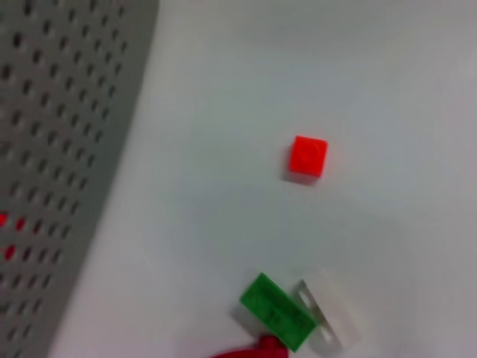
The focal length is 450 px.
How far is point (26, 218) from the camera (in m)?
0.16
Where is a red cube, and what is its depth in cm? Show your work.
Pixel: (307, 156)
Endpoints: (305, 173), (311, 139)
Size in the image = √((311 − 305)² + (173 − 139)²) = 35 px
Actual size ≈ 1.6 cm
Distance from the camera = focal length × actual size ÷ size in the image = 450 × 1.6 ÷ 35 = 20.6 cm
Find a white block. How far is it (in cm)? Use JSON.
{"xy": [328, 317], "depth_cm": 19.0}
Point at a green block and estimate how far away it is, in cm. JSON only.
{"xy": [277, 312], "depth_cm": 19.6}
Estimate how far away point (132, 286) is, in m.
0.22
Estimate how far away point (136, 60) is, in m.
0.21
